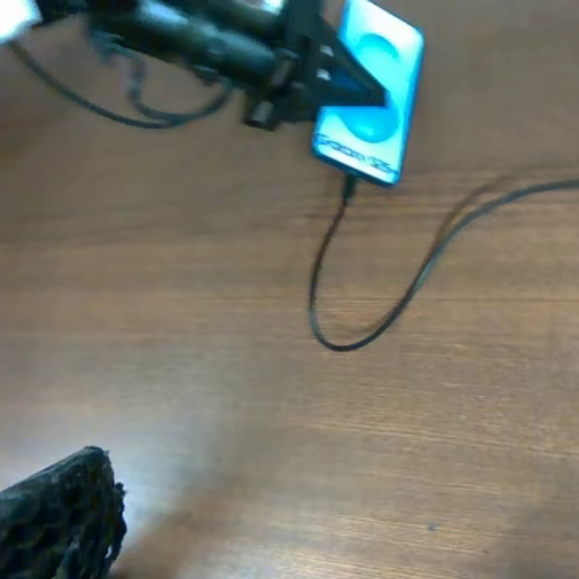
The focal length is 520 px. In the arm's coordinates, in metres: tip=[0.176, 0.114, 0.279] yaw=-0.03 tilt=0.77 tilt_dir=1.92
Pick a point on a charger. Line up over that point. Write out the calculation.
Charger: pixel (415, 290)
Spot straight below the gripper: (513, 449)
Gap right in the image ≈ -0.066 m
Gap up in the image ≈ 0.118 m
Image right, in the arm's axes = (cos(yaw), sin(yaw)) = (cos(-0.03), sin(-0.03)) = (1.000, -0.030)
Image up, in the arm's axes = (-sin(yaw), cos(yaw)) = (0.030, 1.000)
Move = gap right · image right + gap up · image up = -0.066 · (1.000, -0.030) + 0.118 · (0.030, 1.000) = (-0.062, 0.120) m
New position = tip + move = (0.176, 0.114) + (-0.062, 0.120) = (0.114, 0.234) m
Distance to move = √((-0.062)² + 0.120²) = 0.135 m
Lined up before the move (within 0.02 m)? 0.135 ≥ 0.02, so no
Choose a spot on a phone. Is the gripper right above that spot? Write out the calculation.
Phone: pixel (381, 134)
Spot straight below the gripper: (513, 449)
Gap right in the image ≈ -0.082 m
Gap up in the image ≈ 0.240 m
Image right, in the arm's axes = (cos(yaw), sin(yaw)) = (cos(-0.03), sin(-0.03)) = (1.000, -0.030)
Image up, in the arm's axes = (-sin(yaw), cos(yaw)) = (0.030, 1.000)
Move = gap right · image right + gap up · image up = -0.082 · (1.000, -0.030) + 0.240 · (0.030, 1.000) = (-0.075, 0.242) m
New position = tip + move = (0.176, 0.114) + (-0.075, 0.242) = (0.101, 0.356) m
Distance to move = √((-0.075)² + 0.242²) = 0.253 m
Lined up (within 0.02 m)? 0.253 ≥ 0.02, so no
